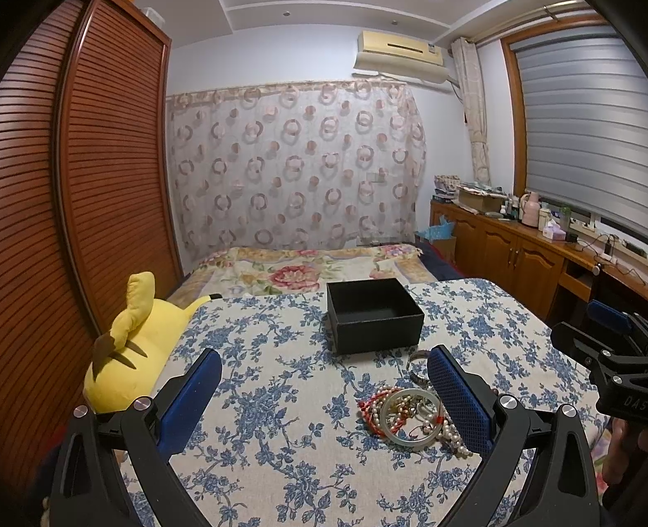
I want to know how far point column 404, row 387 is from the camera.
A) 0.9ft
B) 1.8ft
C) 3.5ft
A
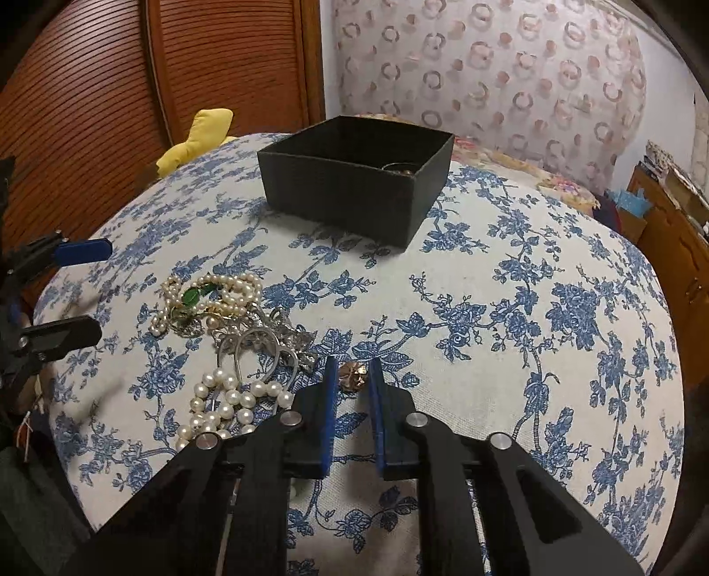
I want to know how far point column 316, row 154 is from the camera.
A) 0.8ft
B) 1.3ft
A
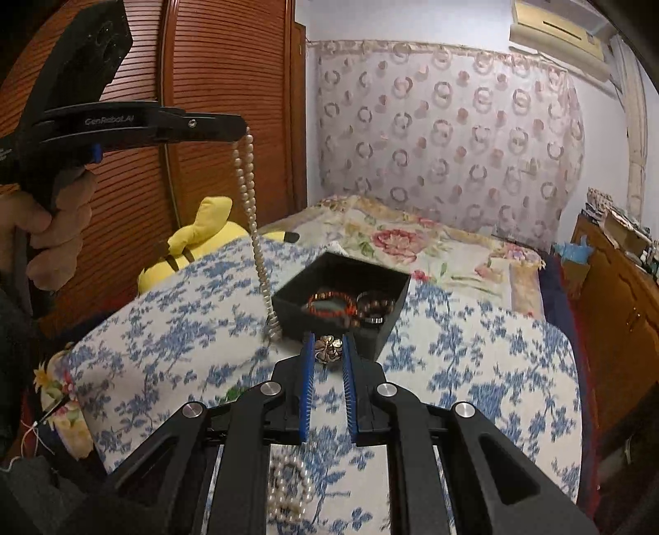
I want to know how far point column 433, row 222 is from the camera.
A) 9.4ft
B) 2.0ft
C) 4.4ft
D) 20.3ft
C
